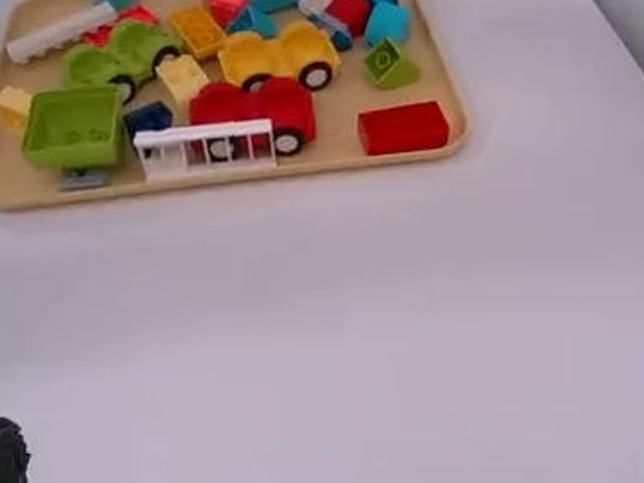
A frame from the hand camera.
### Moving a pointer leftward across the image, is the car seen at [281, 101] reached after the red rectangular block seen at [416, 127]?
yes

### If the car tows the red rectangular block seen at [416, 127] behind it, which way is the pair heading in the image, right or left?
left

